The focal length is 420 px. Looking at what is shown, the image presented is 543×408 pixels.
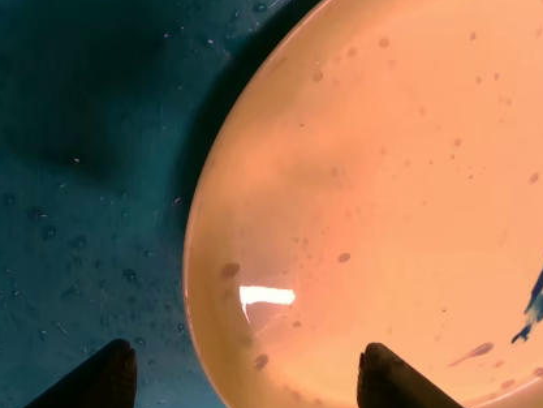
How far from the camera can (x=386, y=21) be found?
0.115 m

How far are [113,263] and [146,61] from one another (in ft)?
0.200

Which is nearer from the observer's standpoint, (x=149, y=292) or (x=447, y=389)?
(x=149, y=292)

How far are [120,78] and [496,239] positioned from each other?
13.1 centimetres

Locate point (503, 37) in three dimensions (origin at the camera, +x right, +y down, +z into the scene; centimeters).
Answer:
(6.5, -4.7, 12.3)

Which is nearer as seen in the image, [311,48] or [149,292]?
[311,48]

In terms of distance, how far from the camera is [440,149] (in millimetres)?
133

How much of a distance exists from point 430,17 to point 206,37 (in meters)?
0.061

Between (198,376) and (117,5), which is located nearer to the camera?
(117,5)

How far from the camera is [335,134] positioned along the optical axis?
125mm

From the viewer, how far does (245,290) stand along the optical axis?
13.8 cm

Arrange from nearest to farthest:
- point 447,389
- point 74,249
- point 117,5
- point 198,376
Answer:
point 117,5, point 74,249, point 198,376, point 447,389

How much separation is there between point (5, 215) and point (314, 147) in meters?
0.092

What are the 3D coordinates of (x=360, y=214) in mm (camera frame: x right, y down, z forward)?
(28, 3, 136)

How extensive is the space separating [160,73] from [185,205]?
0.125 feet

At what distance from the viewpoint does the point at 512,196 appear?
0.471 feet

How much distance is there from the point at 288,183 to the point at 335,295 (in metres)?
0.045

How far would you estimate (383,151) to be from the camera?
13.0 cm

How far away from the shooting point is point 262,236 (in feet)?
0.434

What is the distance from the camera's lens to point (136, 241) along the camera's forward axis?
0.417 ft

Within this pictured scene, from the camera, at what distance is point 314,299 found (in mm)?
144

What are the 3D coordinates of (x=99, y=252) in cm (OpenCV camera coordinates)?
(-5.3, 1.5, 12.6)

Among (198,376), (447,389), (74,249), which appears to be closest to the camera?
(74,249)
